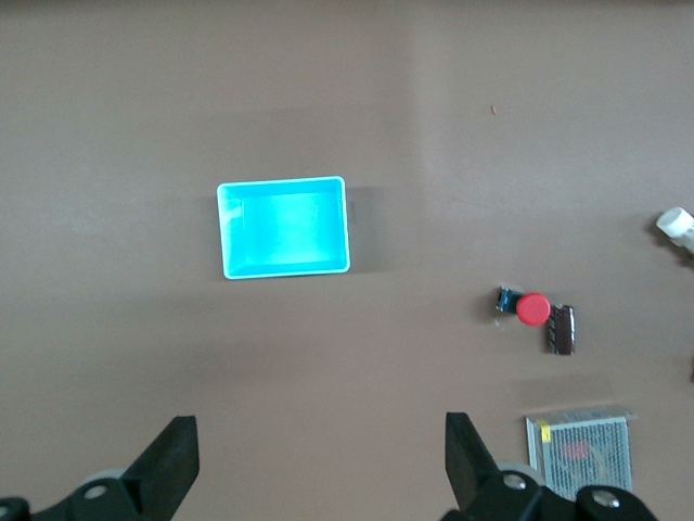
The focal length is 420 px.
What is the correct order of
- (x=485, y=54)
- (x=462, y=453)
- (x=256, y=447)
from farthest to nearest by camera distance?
1. (x=256, y=447)
2. (x=485, y=54)
3. (x=462, y=453)

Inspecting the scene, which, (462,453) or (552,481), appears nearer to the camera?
(462,453)

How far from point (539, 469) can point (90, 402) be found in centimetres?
60.3

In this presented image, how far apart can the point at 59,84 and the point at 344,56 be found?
0.363m

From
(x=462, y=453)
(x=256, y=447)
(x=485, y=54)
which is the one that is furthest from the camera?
(x=256, y=447)

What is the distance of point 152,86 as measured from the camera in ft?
1.735

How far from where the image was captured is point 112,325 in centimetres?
55.1

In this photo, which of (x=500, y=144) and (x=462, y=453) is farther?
(x=500, y=144)

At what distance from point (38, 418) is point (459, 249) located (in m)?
0.604

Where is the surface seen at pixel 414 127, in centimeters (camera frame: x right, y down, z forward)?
(8.2, -17.5, 53.4)

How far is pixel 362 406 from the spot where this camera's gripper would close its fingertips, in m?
0.416

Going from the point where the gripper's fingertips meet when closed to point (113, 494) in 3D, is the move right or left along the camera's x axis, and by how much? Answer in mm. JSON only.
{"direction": "left", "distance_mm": 48}

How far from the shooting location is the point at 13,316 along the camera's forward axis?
0.550 metres

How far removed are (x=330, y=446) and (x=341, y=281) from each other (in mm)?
224

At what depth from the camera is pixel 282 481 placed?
22.31 inches

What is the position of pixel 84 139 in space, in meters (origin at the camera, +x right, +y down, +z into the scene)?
(-0.341, -0.161, 0.534)

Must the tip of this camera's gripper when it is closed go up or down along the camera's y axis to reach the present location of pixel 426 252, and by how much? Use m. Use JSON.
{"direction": "up", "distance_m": 0.079}

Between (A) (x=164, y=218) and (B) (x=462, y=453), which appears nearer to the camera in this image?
(B) (x=462, y=453)

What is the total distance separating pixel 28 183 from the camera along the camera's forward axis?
53.7 cm

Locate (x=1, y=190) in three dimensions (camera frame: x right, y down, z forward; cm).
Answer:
(-45.0, -9.6, 53.8)

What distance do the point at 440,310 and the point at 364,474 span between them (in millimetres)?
245

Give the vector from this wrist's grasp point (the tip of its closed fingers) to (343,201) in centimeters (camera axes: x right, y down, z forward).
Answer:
(0.2, -13.4, 30.6)

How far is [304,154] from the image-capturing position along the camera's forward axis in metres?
0.536

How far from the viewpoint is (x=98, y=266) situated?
54.6 cm

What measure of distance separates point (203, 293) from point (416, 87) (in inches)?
15.02

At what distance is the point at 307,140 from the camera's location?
0.535 metres

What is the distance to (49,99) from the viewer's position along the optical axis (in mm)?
530
